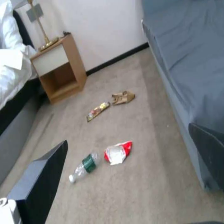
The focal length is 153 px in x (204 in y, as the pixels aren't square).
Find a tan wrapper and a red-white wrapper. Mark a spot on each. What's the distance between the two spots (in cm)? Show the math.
Tan wrapper: pixel (123, 97), depth ≈ 114.7 cm
Red-white wrapper: pixel (118, 153), depth ≈ 79.7 cm
Offset in the image plane ≈ 24.1 cm
Depth offset = 114.7 - 79.7 = 35.0 cm
Straight-line distance = √(offset in the image plane² + depth offset²) = √(24.1² + 35.0²) = 42.5 cm
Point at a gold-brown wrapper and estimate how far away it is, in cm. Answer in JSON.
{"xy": [97, 111], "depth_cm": 120.3}
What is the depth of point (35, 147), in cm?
123.1
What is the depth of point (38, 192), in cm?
8.8
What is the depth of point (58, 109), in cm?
156.7
